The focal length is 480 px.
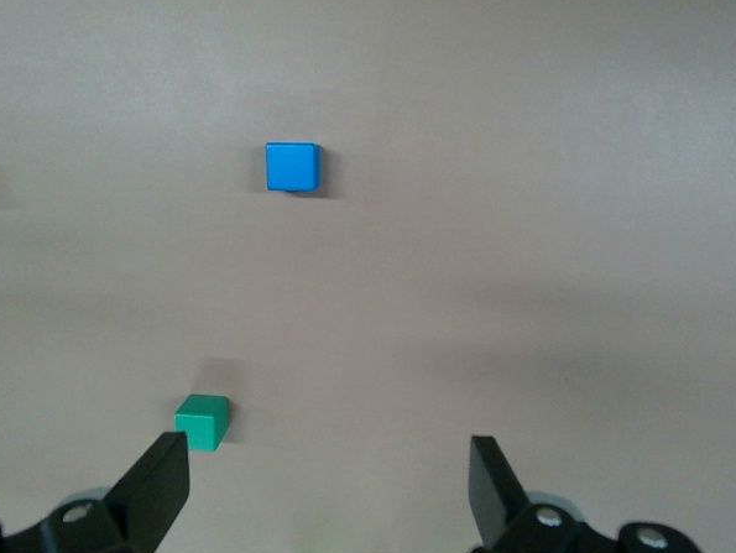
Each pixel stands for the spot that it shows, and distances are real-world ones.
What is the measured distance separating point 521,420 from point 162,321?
1.541 ft

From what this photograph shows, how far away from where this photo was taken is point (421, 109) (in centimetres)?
52.5

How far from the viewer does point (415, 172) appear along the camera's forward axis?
0.542 m

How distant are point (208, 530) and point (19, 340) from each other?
0.358m

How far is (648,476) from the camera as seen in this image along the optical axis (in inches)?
24.65

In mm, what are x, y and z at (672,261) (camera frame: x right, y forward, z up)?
(356, 557, 18)

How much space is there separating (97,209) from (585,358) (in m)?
0.617

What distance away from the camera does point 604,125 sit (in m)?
0.523

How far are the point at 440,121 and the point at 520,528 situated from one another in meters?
0.483

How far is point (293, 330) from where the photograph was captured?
0.592 metres

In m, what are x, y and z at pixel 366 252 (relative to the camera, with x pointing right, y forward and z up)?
(-0.002, 0.566, 0.028)

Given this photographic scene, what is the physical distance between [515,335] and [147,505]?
20.45 inches

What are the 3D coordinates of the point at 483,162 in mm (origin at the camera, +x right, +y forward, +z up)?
(129, 537, 128)

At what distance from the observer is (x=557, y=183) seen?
54.0 centimetres

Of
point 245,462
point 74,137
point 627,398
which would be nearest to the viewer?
point 74,137

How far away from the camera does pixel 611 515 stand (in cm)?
64.2

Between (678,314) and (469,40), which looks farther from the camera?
(678,314)

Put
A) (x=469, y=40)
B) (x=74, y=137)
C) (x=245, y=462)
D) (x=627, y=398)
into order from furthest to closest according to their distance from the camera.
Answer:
(x=245, y=462)
(x=627, y=398)
(x=74, y=137)
(x=469, y=40)

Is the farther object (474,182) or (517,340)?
(517,340)

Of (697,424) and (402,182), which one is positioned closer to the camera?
(402,182)

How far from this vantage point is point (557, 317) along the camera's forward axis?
578mm

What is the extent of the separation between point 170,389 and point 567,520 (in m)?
0.600

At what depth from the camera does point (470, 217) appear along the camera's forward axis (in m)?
0.552
